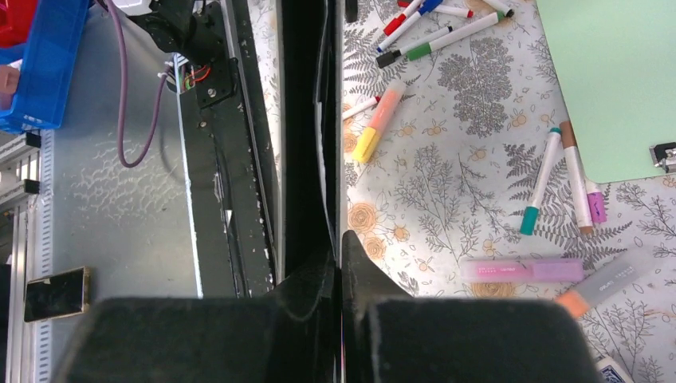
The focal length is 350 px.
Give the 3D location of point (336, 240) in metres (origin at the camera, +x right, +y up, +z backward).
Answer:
(-0.002, -0.016, -0.122)

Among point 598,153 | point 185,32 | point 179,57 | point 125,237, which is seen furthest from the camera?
point 179,57

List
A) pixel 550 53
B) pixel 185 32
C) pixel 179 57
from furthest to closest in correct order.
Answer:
pixel 179 57
pixel 185 32
pixel 550 53

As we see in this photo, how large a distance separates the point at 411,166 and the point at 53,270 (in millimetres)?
683

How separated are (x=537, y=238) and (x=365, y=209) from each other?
0.199 m

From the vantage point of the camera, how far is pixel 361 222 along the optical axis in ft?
1.464

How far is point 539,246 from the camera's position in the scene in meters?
0.368

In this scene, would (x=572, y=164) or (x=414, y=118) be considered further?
(x=414, y=118)

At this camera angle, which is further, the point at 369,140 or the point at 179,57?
the point at 179,57

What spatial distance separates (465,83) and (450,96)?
0.025 metres

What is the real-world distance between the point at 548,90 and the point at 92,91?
0.820 m

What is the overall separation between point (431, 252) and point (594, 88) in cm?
25.2

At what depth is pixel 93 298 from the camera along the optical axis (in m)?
0.587

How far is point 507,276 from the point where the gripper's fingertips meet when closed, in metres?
0.285

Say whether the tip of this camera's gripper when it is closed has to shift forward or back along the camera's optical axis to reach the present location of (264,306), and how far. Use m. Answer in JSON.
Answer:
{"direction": "back", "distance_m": 0.116}

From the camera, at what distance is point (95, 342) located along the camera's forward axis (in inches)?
1.21

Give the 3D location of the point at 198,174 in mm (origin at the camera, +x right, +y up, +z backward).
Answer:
(-231, 34, -555)

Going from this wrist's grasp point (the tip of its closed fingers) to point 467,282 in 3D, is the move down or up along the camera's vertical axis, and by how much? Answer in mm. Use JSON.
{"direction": "down", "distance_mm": 77}

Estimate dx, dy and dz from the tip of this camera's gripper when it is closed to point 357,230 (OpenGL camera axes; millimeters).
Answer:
(22, -26, -297)

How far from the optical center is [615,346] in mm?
329

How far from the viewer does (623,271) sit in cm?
32.7

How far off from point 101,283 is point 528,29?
0.751 m

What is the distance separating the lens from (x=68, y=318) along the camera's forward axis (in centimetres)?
59.8

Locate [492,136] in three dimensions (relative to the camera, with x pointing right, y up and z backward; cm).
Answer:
(17.9, 7.0, -40.8)

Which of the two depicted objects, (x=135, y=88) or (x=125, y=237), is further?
(x=135, y=88)

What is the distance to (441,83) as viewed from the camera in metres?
0.443

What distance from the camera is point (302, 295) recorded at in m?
0.079
